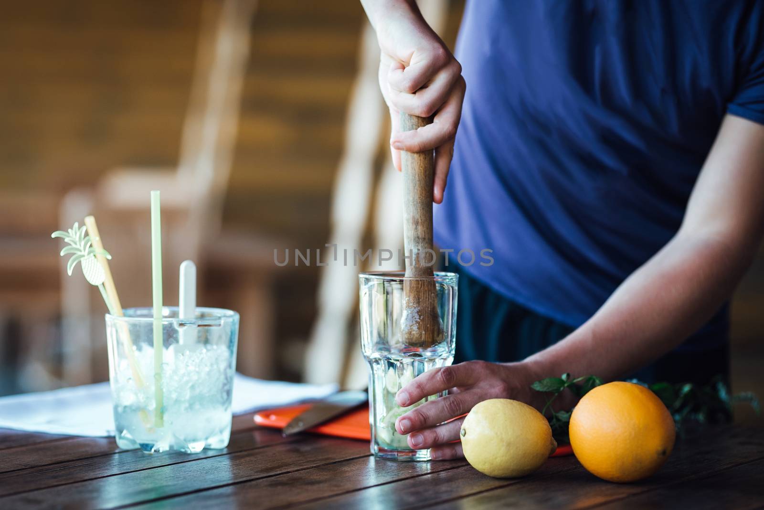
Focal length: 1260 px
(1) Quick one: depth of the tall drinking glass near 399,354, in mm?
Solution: 946 millimetres
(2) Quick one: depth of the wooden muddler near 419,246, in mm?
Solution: 954 millimetres
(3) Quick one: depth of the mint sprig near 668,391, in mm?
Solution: 1117 millimetres
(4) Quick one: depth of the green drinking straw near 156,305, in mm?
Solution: 969 millimetres
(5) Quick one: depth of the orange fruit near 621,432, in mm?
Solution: 881 millimetres
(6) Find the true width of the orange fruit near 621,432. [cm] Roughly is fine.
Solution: 7 centimetres
